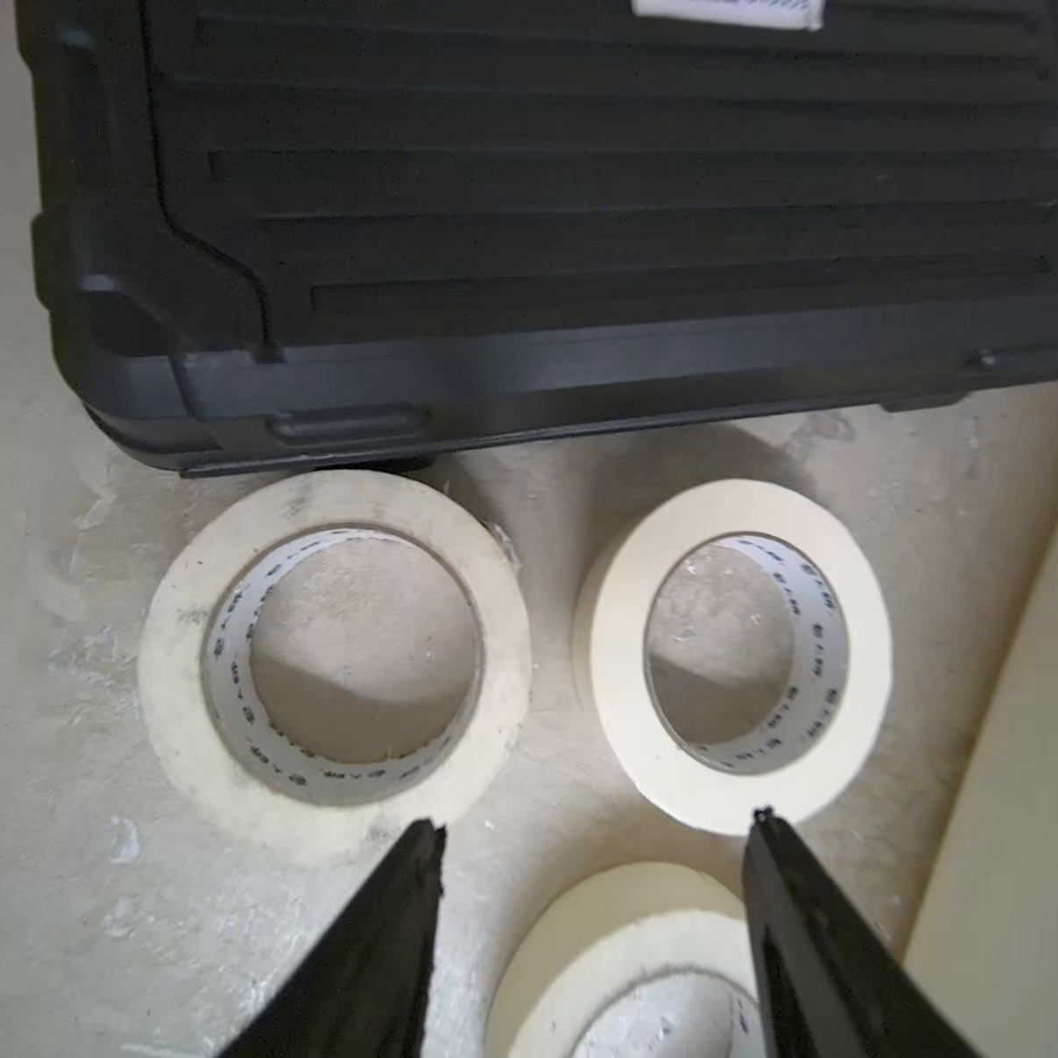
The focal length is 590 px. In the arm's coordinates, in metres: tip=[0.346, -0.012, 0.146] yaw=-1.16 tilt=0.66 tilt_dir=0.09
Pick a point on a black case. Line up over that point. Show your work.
Black case: at (403, 229)
Where the gripper would land: (523, 715)
Error right in the picture ≈ -0.042 m
Error up in the picture ≈ 0.132 m
Picture right, in the arm's axes = (cos(yaw), sin(yaw)) = (cos(-1.16), sin(-1.16)) = (0.399, -0.917)
Picture up, in the arm's axes = (-sin(yaw), cos(yaw)) = (0.917, 0.399)
Move = error right × picture right + error up × picture up = -0.042 × (0.399, -0.917) + 0.132 × (0.917, 0.399) = (0.104, 0.091) m
Goal = tip + move = (0.346, -0.012) + (0.104, 0.091) = (0.450, 0.079) m
Distance to move = √(0.104² + 0.091²) = 0.138 m
Lined up before moving (within 0.02 m)? 0.138 ≥ 0.02, so no
